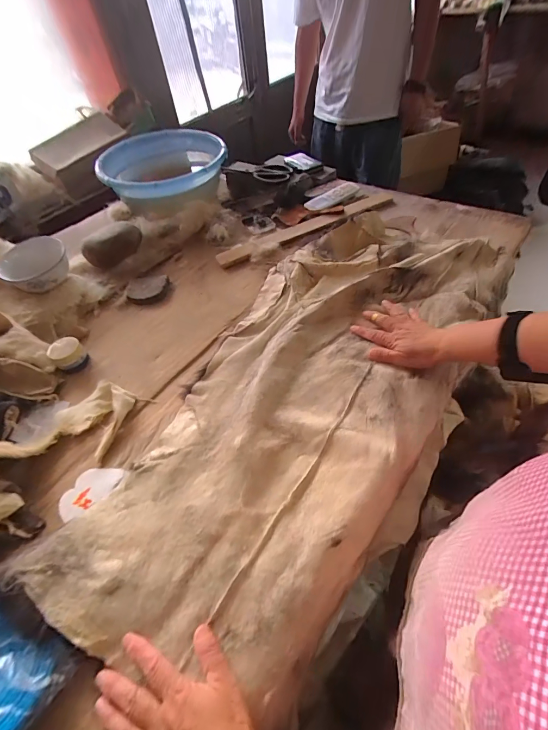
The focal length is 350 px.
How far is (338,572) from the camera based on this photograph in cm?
39.1

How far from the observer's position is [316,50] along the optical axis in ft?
4.996

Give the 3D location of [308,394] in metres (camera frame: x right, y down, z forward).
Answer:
(0.053, 0.045, 0.549)

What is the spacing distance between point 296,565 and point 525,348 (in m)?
0.367

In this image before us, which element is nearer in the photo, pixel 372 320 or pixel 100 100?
pixel 372 320

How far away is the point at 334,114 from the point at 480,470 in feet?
4.988

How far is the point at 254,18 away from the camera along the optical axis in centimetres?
143.7

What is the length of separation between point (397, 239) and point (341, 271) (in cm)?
18.2

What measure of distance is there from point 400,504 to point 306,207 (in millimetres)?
768

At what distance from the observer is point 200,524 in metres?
0.421

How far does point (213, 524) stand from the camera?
1.372 feet

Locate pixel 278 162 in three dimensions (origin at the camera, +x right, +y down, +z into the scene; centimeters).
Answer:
(1.4, -59.2, 103.7)

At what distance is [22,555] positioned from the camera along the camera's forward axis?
1.322 feet

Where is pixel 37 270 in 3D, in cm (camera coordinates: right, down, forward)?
(-48.8, -19.6, 73.1)

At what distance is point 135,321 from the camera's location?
0.732 metres

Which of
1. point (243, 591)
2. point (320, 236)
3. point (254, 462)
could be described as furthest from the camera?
point (320, 236)

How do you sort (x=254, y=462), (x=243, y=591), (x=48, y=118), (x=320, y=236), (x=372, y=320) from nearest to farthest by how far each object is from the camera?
(x=243, y=591), (x=254, y=462), (x=372, y=320), (x=320, y=236), (x=48, y=118)

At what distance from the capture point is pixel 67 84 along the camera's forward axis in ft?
3.927

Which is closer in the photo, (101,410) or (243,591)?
(243,591)

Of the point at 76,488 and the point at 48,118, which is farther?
the point at 48,118

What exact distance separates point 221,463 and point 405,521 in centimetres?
28.0

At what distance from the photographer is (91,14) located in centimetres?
111.5

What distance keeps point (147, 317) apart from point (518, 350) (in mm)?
643
